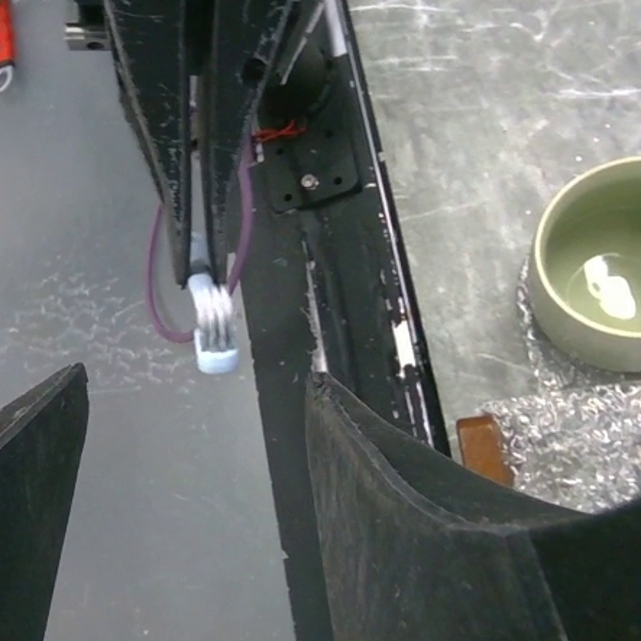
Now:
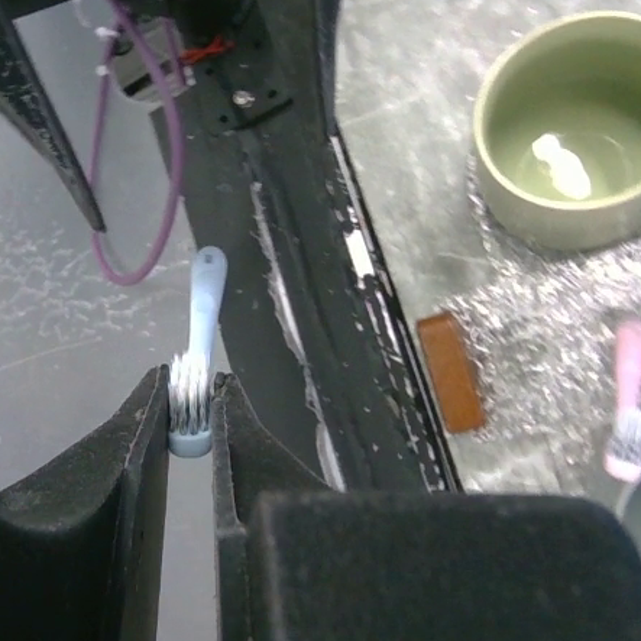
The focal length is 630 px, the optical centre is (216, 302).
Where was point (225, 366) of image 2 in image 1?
[258, 432]
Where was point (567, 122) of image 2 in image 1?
[622, 249]
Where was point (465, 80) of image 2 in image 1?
[525, 194]
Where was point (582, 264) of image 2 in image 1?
[625, 387]
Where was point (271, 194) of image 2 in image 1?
[324, 275]
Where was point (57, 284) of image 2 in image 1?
[104, 329]
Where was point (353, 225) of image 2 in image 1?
[401, 315]
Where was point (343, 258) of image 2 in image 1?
[388, 346]
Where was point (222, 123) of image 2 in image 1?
[286, 201]
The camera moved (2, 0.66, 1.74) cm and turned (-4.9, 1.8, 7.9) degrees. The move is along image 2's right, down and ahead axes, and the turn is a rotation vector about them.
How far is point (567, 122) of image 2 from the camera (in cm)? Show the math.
Match in image 1: (622, 249)
Lens distortion: small
Corrected for the turn = (622, 249) rotated by (4.9, -1.8, -7.9) degrees = (586, 142)
Disparity in y = 142 - 122 = 20 px
Pixels from centre = 142 - 302 = -160 px
Depth = (focal length · move down - pixels from centre · move ahead) / disparity = (630 · 0.66 - (-160) · 1.74) / 20 = (415.8 - (-278.4)) / 20 = 694.2 / 20 = 34.7 cm
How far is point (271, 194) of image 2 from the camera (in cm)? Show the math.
Match in image 1: (324, 275)
Lens distortion: small
Corrected for the turn = (324, 275) rotated by (4.9, -1.8, -7.9) degrees = (296, 208)
Disparity in x = 296 - 271 = 25 px
Pixels from centre = 296 - 216 = 80 px
Depth = (focal length · move right - pixels from centre · move ahead) / disparity = (630 · 2 - 80 · 1.74) / 25 = (1260 - 139.2) / 25 = 1120.8 / 25 = 44.8 cm
